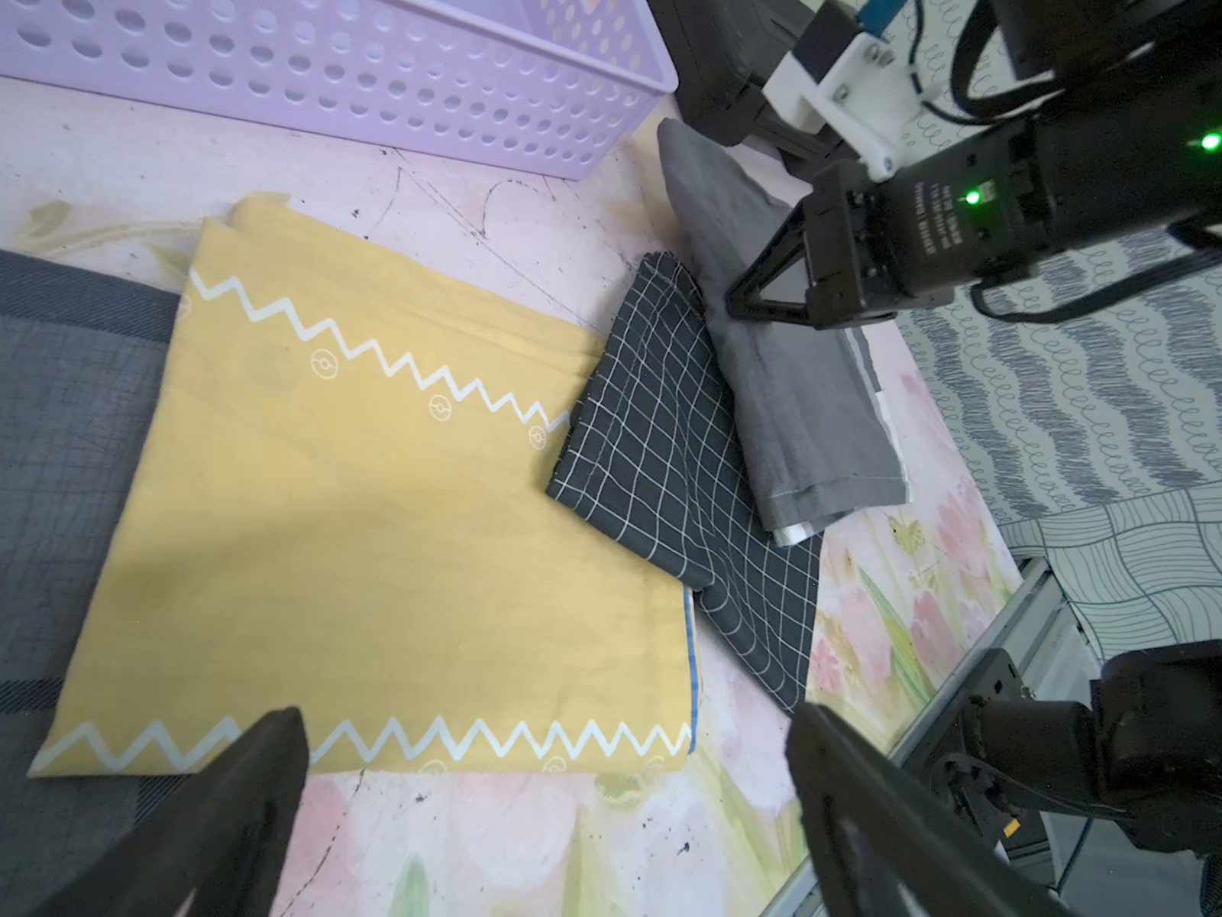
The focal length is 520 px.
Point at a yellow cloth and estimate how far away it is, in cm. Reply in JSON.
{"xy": [377, 516], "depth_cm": 20.3}
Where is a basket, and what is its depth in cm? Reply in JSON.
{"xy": [299, 88], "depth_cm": 23.6}
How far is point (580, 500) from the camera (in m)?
0.239
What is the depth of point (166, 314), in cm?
18.8
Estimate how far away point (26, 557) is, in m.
0.152
